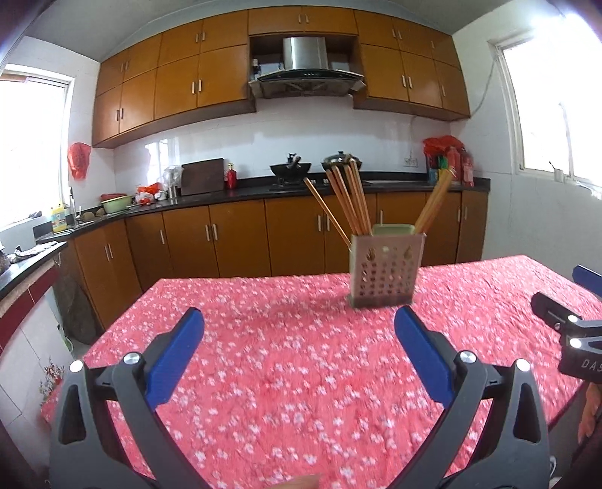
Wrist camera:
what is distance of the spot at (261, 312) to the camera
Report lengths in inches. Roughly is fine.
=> It's roughly 16 in from the lens.
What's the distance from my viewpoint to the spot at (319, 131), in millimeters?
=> It's 1855 mm away.
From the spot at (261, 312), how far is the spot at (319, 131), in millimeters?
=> Approximately 1847 mm.
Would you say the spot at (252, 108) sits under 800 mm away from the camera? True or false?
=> False
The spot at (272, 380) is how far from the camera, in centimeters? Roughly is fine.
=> I'd say 26 cm.
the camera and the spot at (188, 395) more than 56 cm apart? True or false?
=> False
